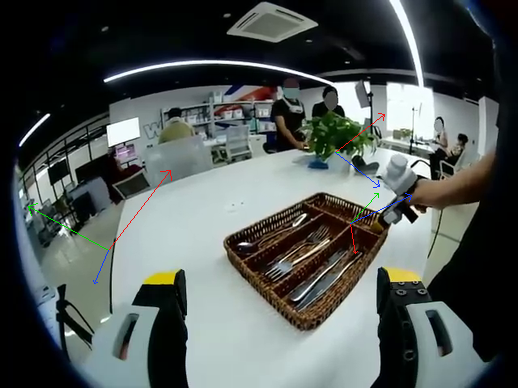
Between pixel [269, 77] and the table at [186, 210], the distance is 637.1 cm.
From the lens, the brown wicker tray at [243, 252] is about 36.4 cm away.
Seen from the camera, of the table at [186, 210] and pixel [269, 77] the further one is pixel [269, 77].
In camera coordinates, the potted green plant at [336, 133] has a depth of 74.7 cm.
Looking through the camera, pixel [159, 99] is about 336.3 cm away.
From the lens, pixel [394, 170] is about 27.5 cm away.
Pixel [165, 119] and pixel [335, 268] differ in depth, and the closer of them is pixel [335, 268].
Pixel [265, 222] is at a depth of 42.9 cm.
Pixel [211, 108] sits 429.8 cm from the camera.
